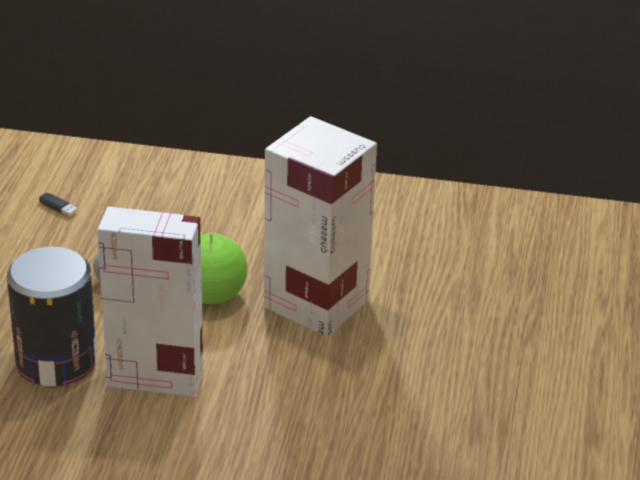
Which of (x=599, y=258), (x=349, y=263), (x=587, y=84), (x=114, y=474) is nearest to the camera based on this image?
(x=114, y=474)

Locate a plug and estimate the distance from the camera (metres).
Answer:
[57, 204], 1.821 metres

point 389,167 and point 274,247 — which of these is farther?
point 389,167

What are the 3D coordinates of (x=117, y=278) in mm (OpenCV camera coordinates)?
(-175, 33, 1530)

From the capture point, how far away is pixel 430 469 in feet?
5.015

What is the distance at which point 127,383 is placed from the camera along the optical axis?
1.600m

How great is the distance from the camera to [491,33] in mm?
2046

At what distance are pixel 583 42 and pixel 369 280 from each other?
495 millimetres

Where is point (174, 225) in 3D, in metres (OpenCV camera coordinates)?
(-0.124, -0.012, 1.509)

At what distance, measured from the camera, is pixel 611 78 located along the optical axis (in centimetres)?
205.3

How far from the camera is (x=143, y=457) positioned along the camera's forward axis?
1532 millimetres

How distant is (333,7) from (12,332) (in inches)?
25.79

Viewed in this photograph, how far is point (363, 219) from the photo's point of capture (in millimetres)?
1644

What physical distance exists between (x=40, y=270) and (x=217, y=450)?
0.733ft

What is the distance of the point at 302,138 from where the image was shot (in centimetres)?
161.2

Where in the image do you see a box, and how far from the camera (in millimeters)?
[151,300], 1538 millimeters

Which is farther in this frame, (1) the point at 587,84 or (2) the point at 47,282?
(1) the point at 587,84

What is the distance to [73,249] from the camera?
177.4 cm

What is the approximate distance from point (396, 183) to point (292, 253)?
0.894ft
